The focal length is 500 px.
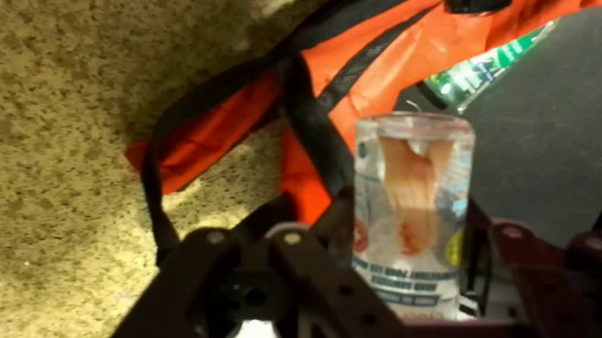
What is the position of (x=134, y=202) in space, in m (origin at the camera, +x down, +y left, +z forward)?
(0.022, 0.112, 0.336)

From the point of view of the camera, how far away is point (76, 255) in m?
0.346

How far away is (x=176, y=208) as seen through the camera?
0.343 meters

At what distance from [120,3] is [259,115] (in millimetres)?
101

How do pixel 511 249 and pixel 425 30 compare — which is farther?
pixel 425 30

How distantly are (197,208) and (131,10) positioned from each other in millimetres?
136

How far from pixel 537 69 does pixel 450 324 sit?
28.6cm

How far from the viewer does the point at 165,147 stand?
29.8 centimetres

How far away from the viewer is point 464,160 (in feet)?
0.441

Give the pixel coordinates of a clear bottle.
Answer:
[411, 214]

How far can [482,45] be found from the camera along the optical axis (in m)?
0.285

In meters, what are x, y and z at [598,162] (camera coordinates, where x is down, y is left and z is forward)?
(-0.005, -0.226, 0.373)

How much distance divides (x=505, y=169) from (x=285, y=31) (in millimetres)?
193

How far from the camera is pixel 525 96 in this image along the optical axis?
13.41 inches

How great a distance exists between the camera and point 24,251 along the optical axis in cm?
33.9

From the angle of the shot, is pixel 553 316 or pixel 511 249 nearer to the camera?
pixel 553 316

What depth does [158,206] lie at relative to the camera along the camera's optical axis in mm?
292

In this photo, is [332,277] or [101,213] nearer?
[332,277]
